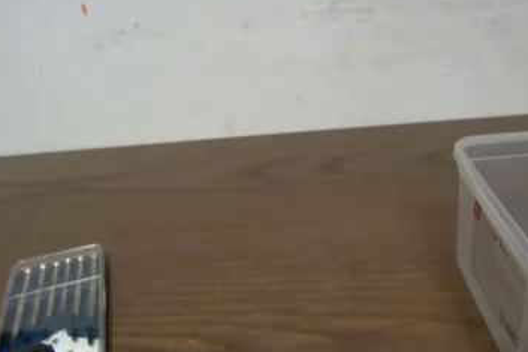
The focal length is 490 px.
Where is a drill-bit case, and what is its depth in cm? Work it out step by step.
Position in the image: (54, 294)
Endpoints: (0, 315), (105, 315)
Size in the image = 105 - 0 = 105 px
True size ≈ 7.9 cm
Distance from the camera = focal length * true size / size in the image = 490 * 7.9 / 105 = 36.9 cm
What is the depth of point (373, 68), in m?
0.568
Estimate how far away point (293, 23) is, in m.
0.539
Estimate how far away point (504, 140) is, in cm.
33.2
